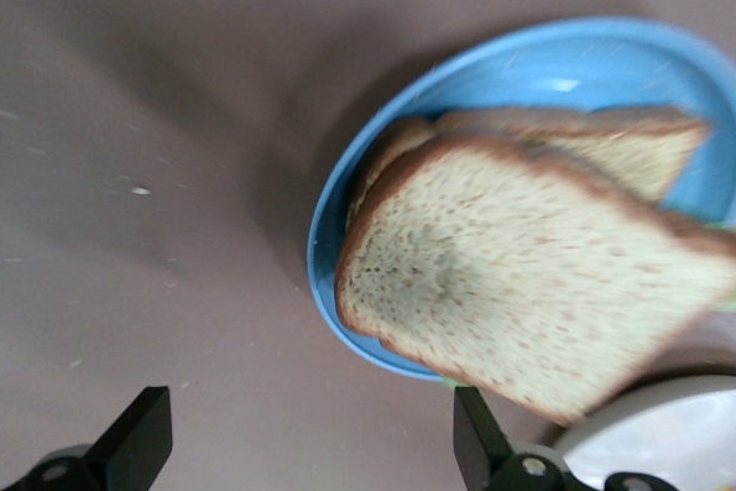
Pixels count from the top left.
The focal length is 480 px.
Advance the TCP 9.7 mm along its approach direction: would it remain short of the slice at <497, 264>?
yes
In this image, how far are the gripper's fingertips from the blue plate at <594, 63> (mm)? Roughly is fine. Leave out the unit.
160
In which direction and by how much should the end effector translate sideways to align with the slice at <497, 264> (mm)? Roughly is fine. Leave out the unit. Use signs: + is right.
69
